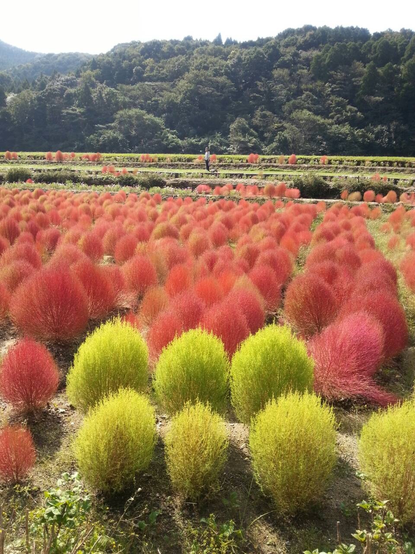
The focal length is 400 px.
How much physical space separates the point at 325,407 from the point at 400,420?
2.55 feet

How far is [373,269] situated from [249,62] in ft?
209

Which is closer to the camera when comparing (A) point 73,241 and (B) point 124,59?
(A) point 73,241

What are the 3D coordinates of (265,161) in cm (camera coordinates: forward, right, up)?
(2955, 422, 842)

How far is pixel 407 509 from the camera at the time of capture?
302 centimetres

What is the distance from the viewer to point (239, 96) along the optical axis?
5825cm

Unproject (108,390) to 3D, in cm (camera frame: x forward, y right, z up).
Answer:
(417, -102, -117)

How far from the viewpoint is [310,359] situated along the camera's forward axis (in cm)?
426

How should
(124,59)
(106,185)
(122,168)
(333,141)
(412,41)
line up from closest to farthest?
1. (106,185)
2. (122,168)
3. (333,141)
4. (412,41)
5. (124,59)

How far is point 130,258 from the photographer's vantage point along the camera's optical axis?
8.88 meters

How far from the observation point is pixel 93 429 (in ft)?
10.6

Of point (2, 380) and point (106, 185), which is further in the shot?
point (106, 185)

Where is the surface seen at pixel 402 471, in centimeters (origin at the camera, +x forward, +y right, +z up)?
(296, 143, -142)

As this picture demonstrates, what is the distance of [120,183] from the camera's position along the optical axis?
2236 cm

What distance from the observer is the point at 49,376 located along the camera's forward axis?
14.1 ft

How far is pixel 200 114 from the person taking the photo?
54156 mm

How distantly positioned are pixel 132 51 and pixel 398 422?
88334 millimetres

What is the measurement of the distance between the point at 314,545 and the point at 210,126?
54854 millimetres

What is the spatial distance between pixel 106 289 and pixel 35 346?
2309 millimetres

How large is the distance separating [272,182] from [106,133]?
33.7 meters

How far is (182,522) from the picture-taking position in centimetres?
315

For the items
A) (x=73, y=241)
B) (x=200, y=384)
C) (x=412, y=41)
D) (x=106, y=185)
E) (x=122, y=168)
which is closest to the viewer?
(x=200, y=384)

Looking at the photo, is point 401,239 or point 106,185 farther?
point 106,185
